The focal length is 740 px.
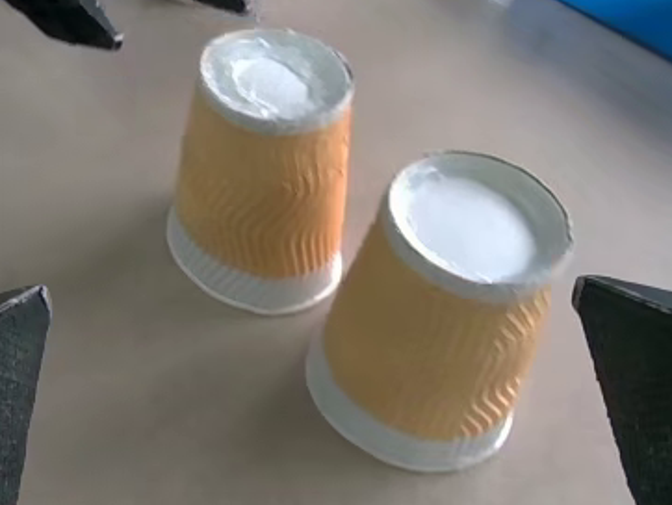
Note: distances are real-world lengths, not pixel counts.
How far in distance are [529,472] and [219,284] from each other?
0.126 m

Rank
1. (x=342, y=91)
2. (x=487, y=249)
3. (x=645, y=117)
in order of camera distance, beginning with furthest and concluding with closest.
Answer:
1. (x=645, y=117)
2. (x=342, y=91)
3. (x=487, y=249)

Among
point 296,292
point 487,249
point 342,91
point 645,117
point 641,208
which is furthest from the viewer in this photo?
point 645,117

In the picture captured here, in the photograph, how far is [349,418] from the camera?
0.246m

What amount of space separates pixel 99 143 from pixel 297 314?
12.8 cm

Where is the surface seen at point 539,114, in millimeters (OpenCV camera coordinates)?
(105, -73, 395)

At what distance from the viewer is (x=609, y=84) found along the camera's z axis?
1.392ft

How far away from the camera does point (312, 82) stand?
24.7 cm

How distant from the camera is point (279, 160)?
9.41 inches

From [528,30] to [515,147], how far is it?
0.117 metres

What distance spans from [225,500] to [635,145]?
27.9cm

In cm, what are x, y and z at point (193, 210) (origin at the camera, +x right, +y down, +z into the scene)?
(-5.2, -1.5, 26.5)

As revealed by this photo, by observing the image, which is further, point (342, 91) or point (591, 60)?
point (591, 60)

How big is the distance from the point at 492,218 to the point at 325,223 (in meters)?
0.067

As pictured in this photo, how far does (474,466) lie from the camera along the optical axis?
0.251 metres

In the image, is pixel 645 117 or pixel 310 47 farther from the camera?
pixel 645 117

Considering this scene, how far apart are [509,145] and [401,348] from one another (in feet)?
0.601

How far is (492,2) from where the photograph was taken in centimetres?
46.5

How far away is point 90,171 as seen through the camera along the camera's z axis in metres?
0.313

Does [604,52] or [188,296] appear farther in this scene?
[604,52]

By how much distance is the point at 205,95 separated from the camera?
0.236 metres

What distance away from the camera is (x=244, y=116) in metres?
0.231

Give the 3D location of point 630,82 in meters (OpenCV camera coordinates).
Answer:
(0.164, -0.096, 0.429)
